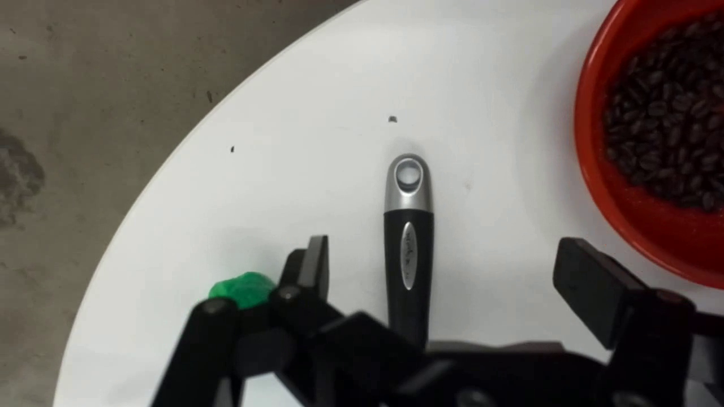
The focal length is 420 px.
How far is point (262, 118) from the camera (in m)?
0.258
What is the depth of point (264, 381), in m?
0.288
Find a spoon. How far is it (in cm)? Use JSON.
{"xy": [407, 254], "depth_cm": 23.1}
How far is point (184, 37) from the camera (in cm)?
101.7
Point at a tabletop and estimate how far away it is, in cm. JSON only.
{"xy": [306, 141], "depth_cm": 25.6}
